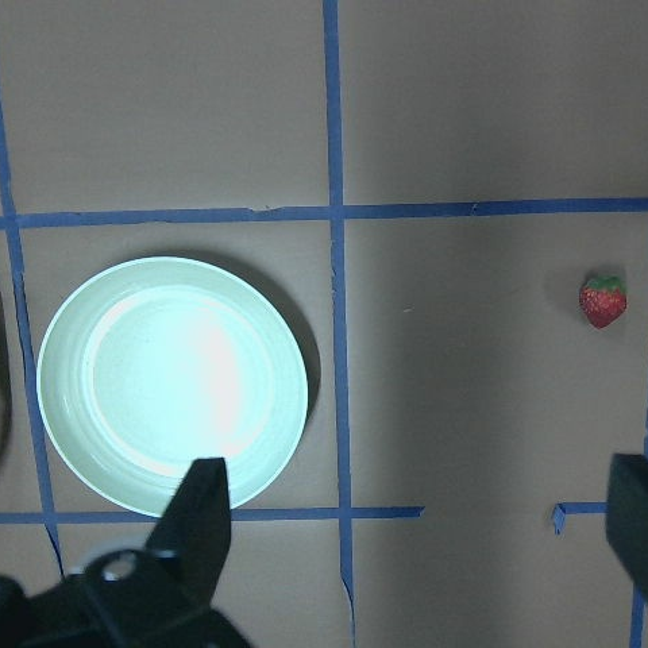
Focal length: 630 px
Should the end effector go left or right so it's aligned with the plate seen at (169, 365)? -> left
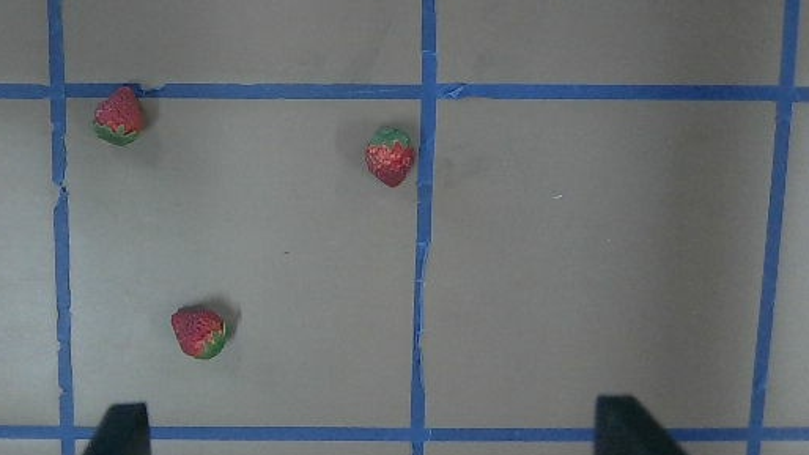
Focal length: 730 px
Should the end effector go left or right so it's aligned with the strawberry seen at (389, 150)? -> right
